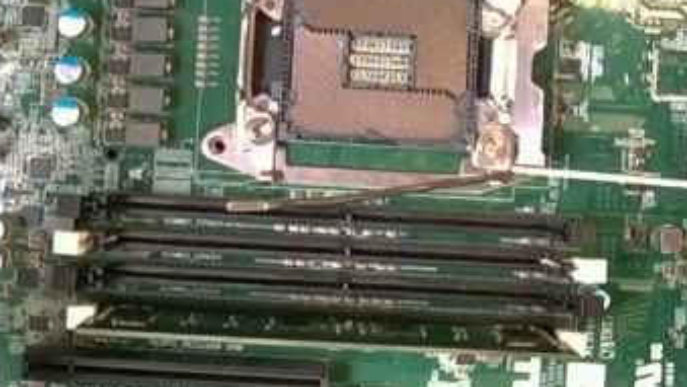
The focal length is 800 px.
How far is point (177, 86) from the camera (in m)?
0.24
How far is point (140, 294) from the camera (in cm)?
24.1
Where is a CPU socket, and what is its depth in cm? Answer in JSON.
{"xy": [355, 55], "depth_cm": 24.3}
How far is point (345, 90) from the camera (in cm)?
24.2
